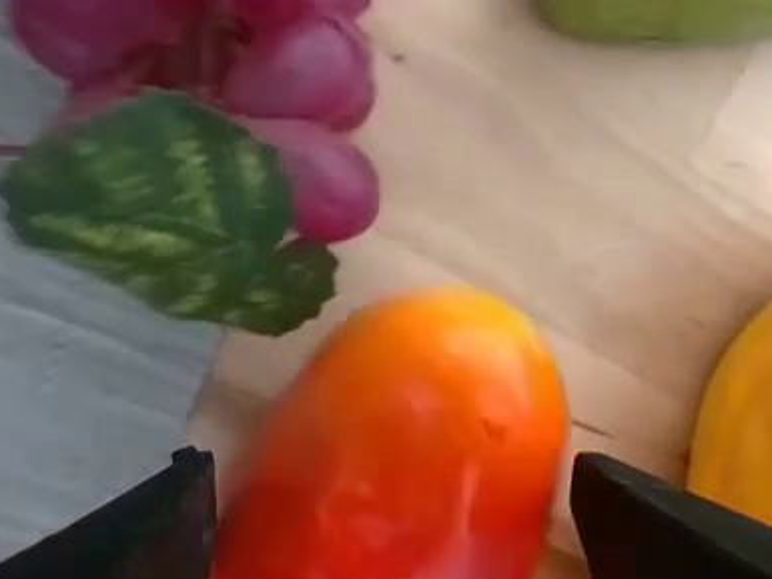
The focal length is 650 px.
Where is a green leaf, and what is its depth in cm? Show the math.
Location: (149, 197)
Edges: (44, 140), (332, 282)
Span in pixels = sqrt((332 - 44)^2 + (282 - 140)^2) = 321 px
Actual span: about 5.1 cm
Distance = focal length * actual span / span in pixels = 650 * 5.1 / 321 = 10.3 cm
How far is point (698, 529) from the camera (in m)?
0.077
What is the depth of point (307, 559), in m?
0.098
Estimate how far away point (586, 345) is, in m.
0.151
